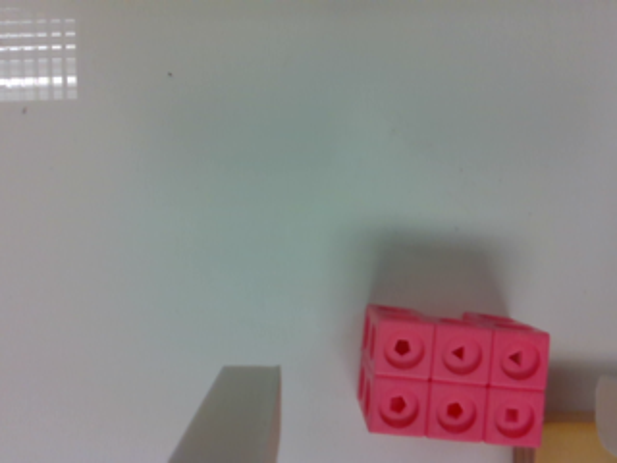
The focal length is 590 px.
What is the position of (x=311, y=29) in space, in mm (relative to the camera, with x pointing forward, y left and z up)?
(234, -1, 79)

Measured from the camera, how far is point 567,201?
0.237 metres

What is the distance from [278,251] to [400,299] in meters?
0.052

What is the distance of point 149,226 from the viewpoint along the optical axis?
23.3cm

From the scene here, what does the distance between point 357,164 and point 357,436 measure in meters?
0.108

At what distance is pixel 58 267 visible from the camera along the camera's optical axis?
233mm

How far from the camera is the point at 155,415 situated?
0.234 meters

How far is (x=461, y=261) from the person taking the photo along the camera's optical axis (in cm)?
23.6

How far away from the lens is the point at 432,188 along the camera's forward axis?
0.236 meters

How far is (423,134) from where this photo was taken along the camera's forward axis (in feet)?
0.773

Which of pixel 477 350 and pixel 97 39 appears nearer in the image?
pixel 477 350

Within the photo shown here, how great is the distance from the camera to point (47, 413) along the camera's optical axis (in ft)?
0.764

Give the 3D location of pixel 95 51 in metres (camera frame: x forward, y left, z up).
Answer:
(0.233, 0.084, 0.070)

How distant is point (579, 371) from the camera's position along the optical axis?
23.7 cm

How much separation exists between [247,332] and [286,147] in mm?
75

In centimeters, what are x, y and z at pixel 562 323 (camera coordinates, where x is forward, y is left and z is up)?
(23.7, -10.0, -3.7)

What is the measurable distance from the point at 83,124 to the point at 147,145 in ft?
0.084

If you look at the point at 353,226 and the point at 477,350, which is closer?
the point at 477,350

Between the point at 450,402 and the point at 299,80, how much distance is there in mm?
133

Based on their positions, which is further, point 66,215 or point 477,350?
point 66,215

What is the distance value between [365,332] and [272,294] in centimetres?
3.9
